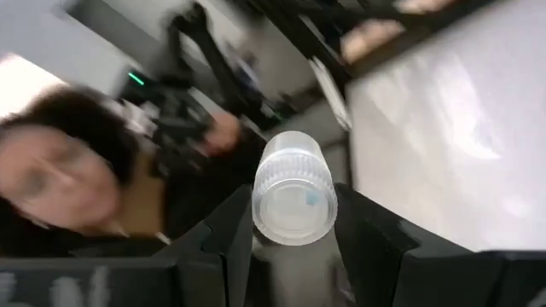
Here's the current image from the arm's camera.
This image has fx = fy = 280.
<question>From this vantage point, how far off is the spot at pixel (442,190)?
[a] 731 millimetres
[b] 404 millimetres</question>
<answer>[b] 404 millimetres</answer>
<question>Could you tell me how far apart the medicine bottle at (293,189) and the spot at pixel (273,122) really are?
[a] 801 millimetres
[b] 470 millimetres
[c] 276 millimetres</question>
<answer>[a] 801 millimetres</answer>
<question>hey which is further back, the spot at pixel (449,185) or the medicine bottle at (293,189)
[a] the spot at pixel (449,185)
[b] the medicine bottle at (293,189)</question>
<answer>[a] the spot at pixel (449,185)</answer>
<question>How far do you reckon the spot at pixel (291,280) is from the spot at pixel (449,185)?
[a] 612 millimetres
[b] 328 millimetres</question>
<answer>[b] 328 millimetres</answer>
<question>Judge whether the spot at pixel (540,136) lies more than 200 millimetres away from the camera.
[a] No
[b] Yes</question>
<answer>[b] Yes</answer>
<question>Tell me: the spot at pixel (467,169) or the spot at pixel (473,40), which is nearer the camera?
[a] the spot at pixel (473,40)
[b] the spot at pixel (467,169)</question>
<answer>[b] the spot at pixel (467,169)</answer>
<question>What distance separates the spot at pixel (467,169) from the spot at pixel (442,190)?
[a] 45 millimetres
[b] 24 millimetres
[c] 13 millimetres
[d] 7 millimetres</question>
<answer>[a] 45 millimetres</answer>
